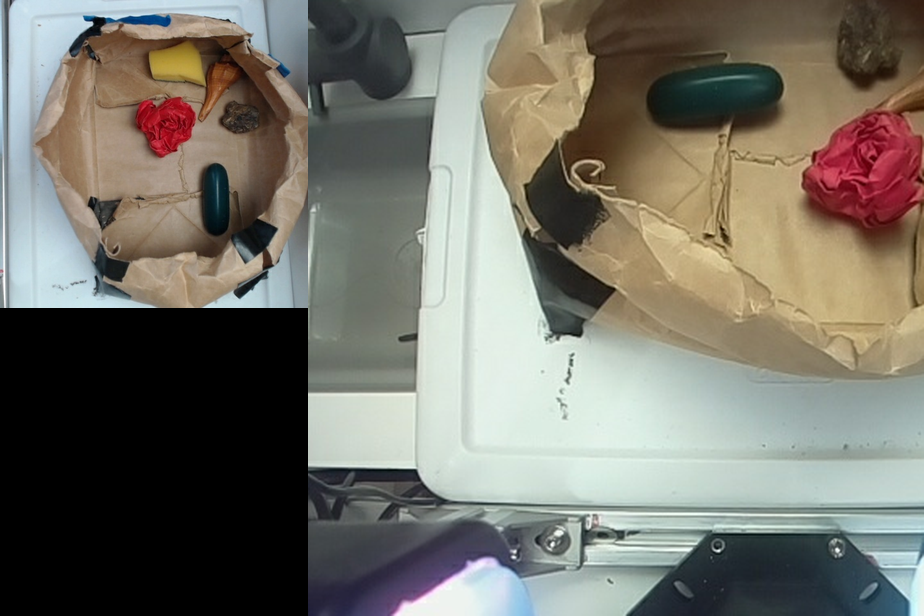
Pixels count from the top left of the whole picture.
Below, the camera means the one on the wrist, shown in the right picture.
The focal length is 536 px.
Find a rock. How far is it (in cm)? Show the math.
Position in the image: (868, 42)
Edges: (837, 38), (892, 38)
Apparent size = 892 − 837 = 55 px
True size ≈ 2.9 cm
Distance from the camera = focal length × true size / apparent size = 536 × 2.9 / 55 = 28.3 cm
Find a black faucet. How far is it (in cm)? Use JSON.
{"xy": [365, 57], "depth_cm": 29.2}
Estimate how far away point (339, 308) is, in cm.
37.5
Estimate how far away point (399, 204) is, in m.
0.380
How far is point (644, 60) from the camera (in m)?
0.295
